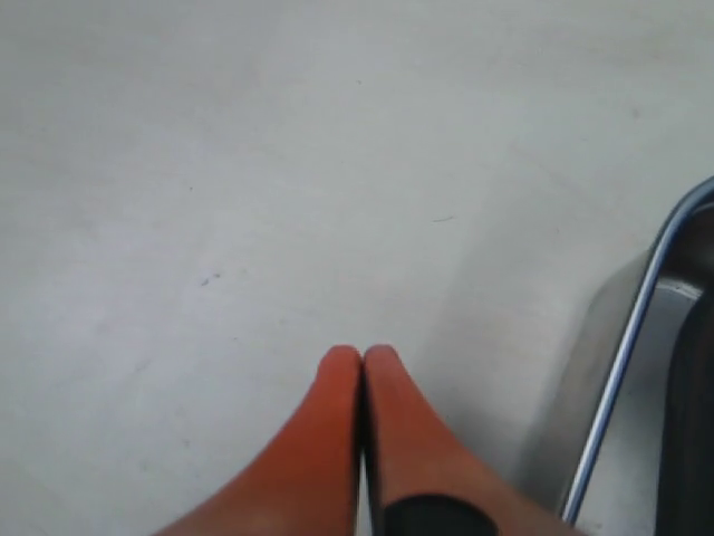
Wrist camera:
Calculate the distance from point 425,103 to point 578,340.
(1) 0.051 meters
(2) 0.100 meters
(2) 0.100 meters
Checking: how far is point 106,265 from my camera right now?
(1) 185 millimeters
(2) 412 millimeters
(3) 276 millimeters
(1) 185 millimeters
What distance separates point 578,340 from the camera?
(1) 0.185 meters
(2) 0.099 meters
(1) 0.185 meters
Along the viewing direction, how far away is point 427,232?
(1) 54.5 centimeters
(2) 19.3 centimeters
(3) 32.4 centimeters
(2) 19.3 centimeters
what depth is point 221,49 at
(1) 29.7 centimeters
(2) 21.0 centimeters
(2) 21.0 centimeters
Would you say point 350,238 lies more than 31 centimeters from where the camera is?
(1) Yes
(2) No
(2) No
